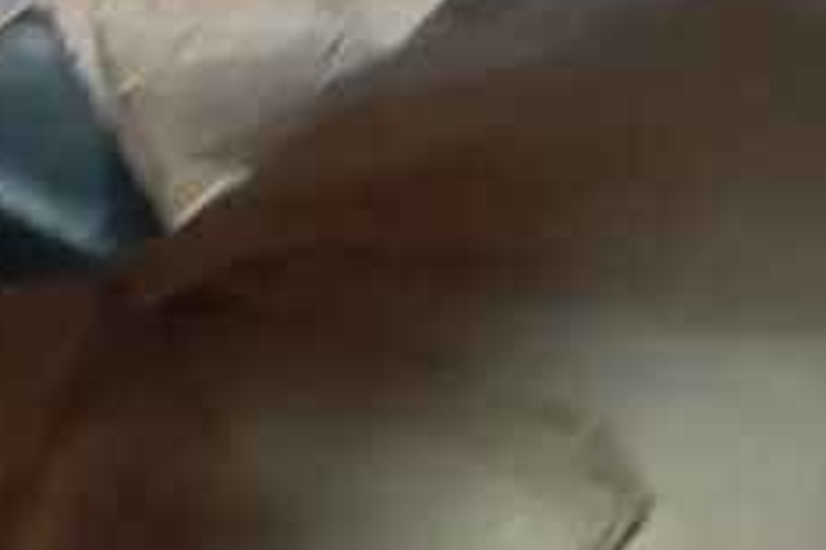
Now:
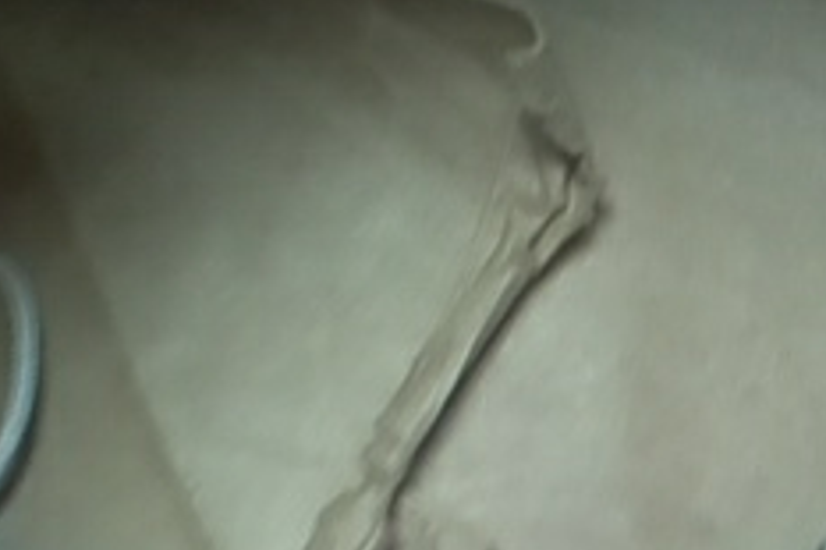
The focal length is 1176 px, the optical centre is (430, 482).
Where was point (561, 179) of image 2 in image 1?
[617, 493]
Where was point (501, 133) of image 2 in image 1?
[573, 469]
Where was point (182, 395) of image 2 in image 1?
out of view
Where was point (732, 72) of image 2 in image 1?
[715, 398]
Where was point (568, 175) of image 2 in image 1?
[621, 490]
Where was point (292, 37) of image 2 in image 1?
[429, 422]
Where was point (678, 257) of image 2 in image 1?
[702, 524]
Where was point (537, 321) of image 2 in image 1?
out of view
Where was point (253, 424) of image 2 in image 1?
out of view
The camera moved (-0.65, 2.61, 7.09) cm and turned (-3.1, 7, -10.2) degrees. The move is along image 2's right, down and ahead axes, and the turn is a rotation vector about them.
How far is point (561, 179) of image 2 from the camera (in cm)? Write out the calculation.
Match in image 1: (617, 493)
Lens distortion: small
With the camera's turn undone = (617, 493) rotated by (3.1, -7, 10.2) degrees = (473, 450)
Shift in y = 450 - 179 = 271 px
Pixels from centre = 450 - 482 = -32 px
Depth = (focal length * move down - pixels from centre * move ahead) / shift = (1176 * 2.61 - (-32) * 7.09) / 271 = (3069.36 - (-226.88)) / 271 = 3296.24 / 271 = 12.2 cm
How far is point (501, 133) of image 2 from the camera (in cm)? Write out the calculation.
Match in image 1: (573, 469)
Lens distortion: small
With the camera's turn undone = (573, 469) rotated by (3.1, -7, 10.2) degrees = (435, 419)
Shift in y = 419 - 133 = 286 px
Pixels from centre = 419 - 482 = -63 px
Depth = (focal length * move down - pixels from centre * move ahead) / shift = (1176 * 2.61 - (-63) * 7.09) / 286 = (3069.36 - (-446.67)) / 286 = 3516.03 / 286 = 12.3 cm
